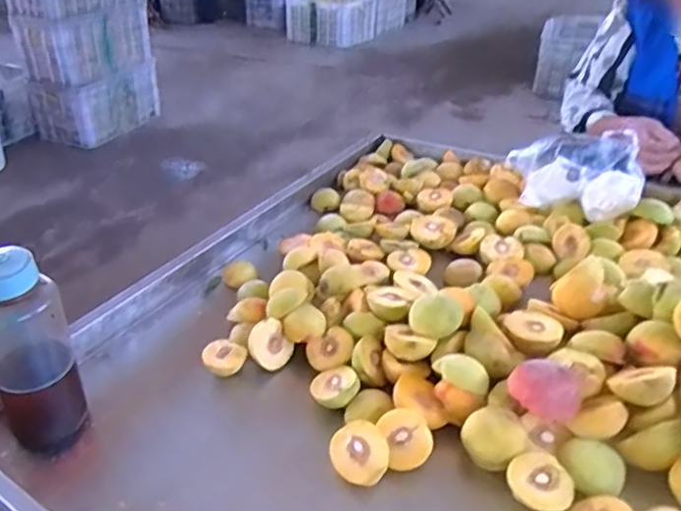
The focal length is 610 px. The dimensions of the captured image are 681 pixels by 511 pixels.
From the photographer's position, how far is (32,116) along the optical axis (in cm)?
240.9

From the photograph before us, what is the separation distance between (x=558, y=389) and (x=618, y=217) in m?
0.47

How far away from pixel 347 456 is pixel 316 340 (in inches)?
7.29

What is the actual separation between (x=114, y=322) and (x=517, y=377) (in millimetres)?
534

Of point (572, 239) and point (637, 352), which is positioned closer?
point (637, 352)

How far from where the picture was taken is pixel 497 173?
4.064 ft

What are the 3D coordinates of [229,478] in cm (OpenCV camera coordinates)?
(-13.0, 25.9, 70.0)

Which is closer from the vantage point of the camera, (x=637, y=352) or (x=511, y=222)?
(x=637, y=352)

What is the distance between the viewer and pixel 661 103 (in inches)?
51.72

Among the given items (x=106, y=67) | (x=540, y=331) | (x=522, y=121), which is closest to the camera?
(x=540, y=331)

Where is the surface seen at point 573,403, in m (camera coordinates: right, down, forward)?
(0.240, 0.155, 0.690)

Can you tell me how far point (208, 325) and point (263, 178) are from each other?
1.43 meters

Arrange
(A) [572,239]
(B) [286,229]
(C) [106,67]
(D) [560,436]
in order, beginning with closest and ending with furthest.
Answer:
(D) [560,436] → (A) [572,239] → (B) [286,229] → (C) [106,67]

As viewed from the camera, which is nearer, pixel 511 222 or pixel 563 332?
pixel 563 332

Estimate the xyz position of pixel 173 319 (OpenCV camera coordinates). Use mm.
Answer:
(-263, 100, 929)

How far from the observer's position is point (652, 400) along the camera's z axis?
68.8 centimetres

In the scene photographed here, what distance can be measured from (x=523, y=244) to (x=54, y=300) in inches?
28.42

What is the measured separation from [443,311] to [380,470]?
21.0 cm

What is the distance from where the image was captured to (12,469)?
681mm

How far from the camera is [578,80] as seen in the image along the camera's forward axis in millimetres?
1374

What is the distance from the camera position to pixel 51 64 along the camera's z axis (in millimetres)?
2226

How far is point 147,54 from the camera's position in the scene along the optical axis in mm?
2587

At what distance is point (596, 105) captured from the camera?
135.4 cm
